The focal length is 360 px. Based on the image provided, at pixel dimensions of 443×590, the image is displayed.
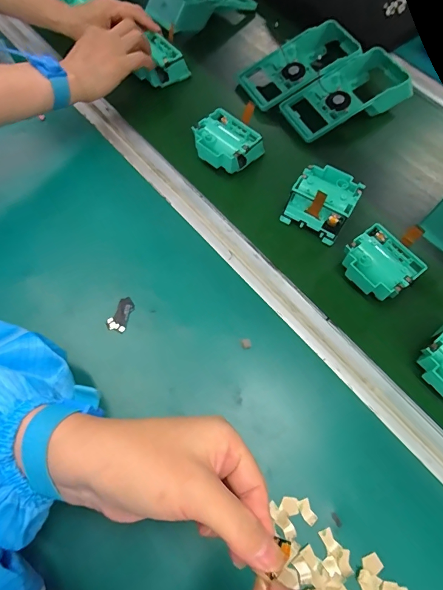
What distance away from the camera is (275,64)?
57.3cm

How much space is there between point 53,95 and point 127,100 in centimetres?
14.9

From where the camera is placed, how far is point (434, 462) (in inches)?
13.64

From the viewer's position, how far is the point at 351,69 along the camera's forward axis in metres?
0.55

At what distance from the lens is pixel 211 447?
21.6 centimetres

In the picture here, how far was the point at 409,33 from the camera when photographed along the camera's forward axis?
649 mm

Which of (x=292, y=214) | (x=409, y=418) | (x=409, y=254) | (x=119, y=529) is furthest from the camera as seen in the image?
(x=292, y=214)

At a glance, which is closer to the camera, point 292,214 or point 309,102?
point 292,214

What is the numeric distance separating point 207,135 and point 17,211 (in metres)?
0.27

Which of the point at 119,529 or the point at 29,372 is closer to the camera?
the point at 29,372

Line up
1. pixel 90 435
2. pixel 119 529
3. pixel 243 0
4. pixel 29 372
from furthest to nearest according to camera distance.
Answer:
pixel 243 0, pixel 119 529, pixel 29 372, pixel 90 435

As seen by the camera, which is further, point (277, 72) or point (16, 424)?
point (277, 72)

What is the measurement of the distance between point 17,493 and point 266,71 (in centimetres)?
61.9

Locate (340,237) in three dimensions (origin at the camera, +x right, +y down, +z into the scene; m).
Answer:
(0.147, -0.072, 0.450)

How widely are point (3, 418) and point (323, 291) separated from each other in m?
0.35

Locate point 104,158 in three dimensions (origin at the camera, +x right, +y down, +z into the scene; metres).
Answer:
(-0.162, -0.189, 0.505)

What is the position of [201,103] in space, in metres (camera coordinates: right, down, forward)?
(-0.030, -0.292, 0.554)

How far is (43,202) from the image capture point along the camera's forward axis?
49.4 centimetres

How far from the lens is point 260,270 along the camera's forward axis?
423 mm

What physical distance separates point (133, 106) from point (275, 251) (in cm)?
32.2

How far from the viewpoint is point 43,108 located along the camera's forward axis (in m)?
0.43

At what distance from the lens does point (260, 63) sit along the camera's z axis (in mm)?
571

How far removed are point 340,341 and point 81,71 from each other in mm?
440
